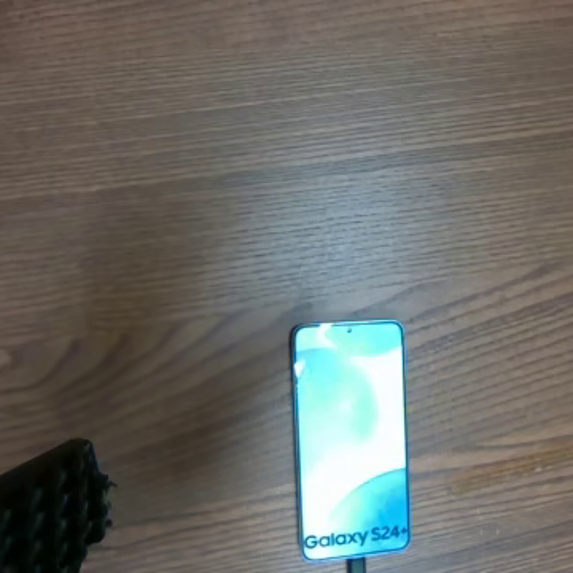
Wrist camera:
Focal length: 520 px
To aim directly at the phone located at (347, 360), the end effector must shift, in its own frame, down.
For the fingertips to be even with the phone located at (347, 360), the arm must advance 21.5 centimetres.
